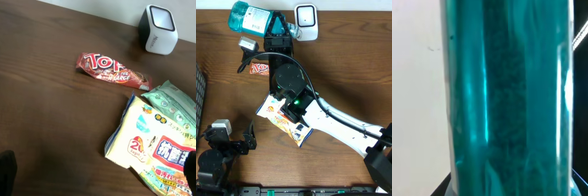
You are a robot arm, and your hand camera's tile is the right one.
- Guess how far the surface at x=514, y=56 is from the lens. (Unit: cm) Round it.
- 6 cm
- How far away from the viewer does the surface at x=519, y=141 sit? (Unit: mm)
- 60 mm
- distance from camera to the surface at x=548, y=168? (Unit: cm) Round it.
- 6 cm
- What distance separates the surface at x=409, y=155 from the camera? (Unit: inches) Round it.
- 19 in
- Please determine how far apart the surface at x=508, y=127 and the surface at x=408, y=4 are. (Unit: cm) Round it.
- 37 cm
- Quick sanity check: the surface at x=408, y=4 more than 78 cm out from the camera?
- no
